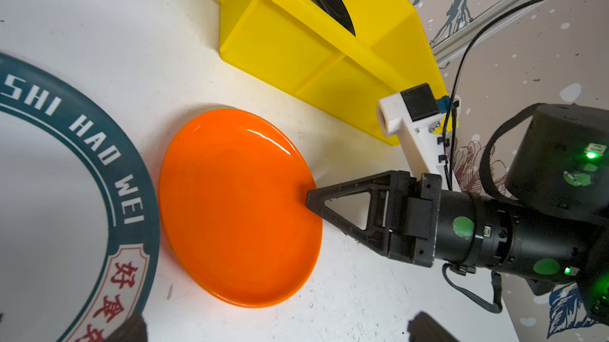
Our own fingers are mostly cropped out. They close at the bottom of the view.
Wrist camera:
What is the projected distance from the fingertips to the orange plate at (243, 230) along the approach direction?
about 11.0 cm
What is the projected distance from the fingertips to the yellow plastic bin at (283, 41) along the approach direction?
about 21.0 cm
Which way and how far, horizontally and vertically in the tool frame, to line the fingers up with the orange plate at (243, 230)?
2.7 cm to the left; 4.8 cm down
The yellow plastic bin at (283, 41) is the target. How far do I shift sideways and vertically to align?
0.6 cm to the right; 7.6 cm up
